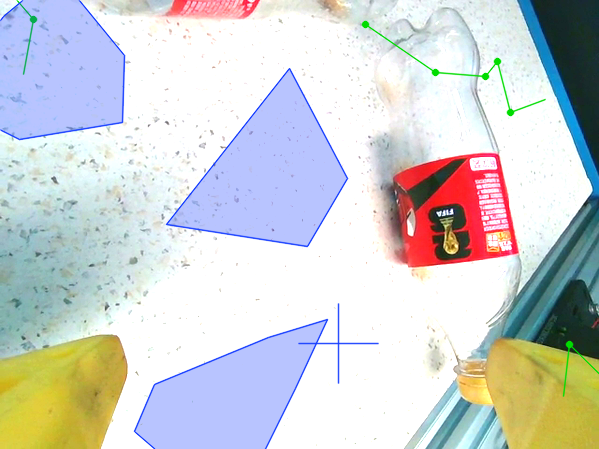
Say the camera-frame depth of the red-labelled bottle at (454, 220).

Roughly 21.6 cm

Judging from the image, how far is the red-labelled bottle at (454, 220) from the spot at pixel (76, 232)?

Roughly 19.9 cm

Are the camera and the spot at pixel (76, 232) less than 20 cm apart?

Yes

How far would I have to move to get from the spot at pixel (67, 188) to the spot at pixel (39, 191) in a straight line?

Roughly 1.0 cm

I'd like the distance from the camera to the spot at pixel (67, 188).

Roughly 16.0 cm

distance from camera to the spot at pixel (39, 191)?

Roughly 15.4 cm

